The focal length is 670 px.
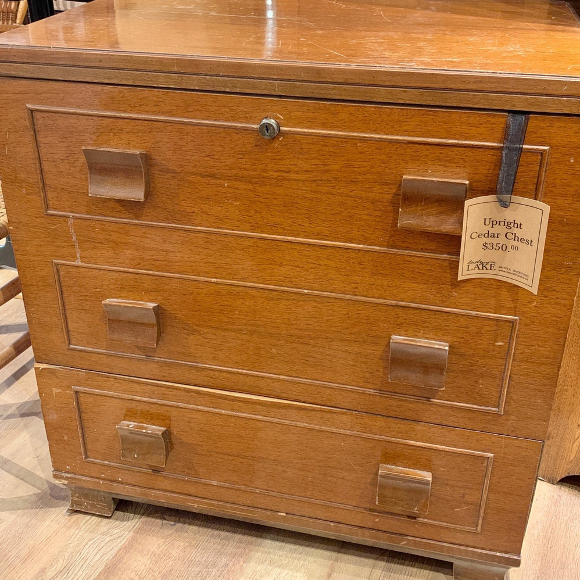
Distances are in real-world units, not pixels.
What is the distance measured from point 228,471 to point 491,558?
0.44 m

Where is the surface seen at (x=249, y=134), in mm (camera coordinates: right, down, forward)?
(-51, -196, 844)

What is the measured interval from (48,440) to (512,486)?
76cm

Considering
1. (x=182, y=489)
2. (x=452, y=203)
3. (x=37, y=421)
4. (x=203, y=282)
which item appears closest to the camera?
(x=452, y=203)

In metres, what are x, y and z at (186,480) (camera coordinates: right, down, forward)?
(-0.17, 0.32, 1.14)

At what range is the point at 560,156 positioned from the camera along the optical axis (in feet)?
2.51

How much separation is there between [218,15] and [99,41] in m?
0.22

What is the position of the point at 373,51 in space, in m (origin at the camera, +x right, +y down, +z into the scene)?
(0.10, -0.30, 0.83)

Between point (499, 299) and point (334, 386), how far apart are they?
10.7 inches

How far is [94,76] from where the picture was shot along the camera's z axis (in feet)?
2.79

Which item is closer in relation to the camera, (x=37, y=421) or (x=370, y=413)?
(x=370, y=413)

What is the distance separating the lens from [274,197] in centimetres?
87

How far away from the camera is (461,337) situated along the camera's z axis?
90 centimetres

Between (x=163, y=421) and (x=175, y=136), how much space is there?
1.55 feet

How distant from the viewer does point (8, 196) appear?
38.0 inches

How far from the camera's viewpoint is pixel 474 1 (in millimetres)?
1117

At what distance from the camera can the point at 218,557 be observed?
3.78 feet

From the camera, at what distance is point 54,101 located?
0.88 m

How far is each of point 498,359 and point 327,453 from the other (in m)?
0.31

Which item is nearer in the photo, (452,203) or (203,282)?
(452,203)

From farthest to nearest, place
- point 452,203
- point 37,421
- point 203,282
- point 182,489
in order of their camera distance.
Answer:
point 37,421
point 182,489
point 203,282
point 452,203

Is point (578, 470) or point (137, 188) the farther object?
point (578, 470)

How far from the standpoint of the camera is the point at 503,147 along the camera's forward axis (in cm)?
77
